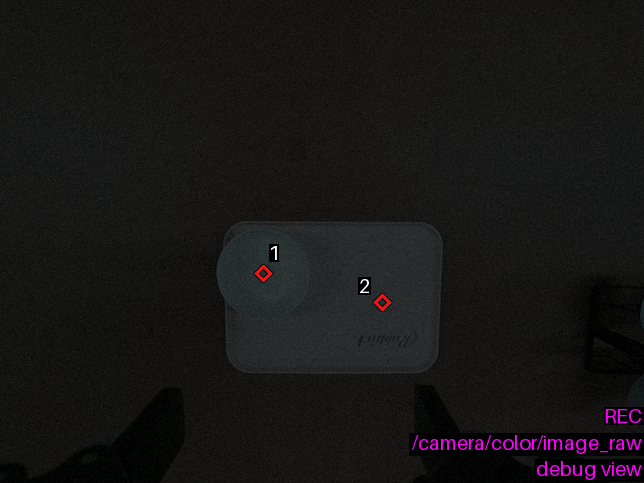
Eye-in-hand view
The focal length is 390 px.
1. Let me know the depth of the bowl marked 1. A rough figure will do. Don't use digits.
fifty-four centimetres
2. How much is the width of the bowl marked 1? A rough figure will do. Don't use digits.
twelve centimetres
